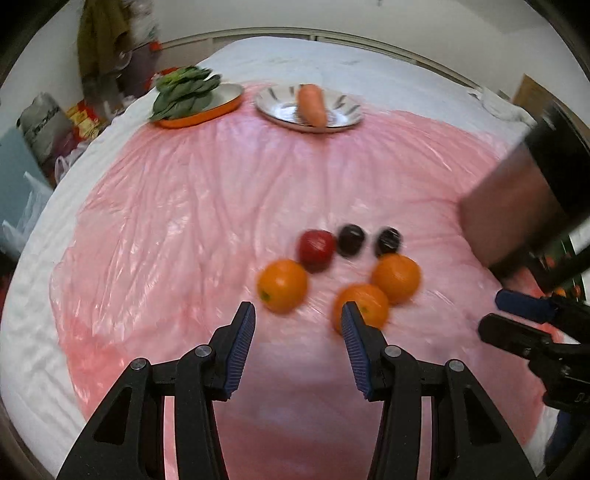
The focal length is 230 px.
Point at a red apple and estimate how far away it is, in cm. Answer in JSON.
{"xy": [316, 247], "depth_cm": 18.1}
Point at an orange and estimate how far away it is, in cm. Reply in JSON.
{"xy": [283, 280], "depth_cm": 16.1}
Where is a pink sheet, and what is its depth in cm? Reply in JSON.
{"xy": [175, 235], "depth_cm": 18.2}
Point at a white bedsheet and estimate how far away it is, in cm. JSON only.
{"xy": [365, 75], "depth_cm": 50.7}
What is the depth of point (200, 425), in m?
0.044
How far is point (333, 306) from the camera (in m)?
0.178
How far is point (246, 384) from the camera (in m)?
0.131
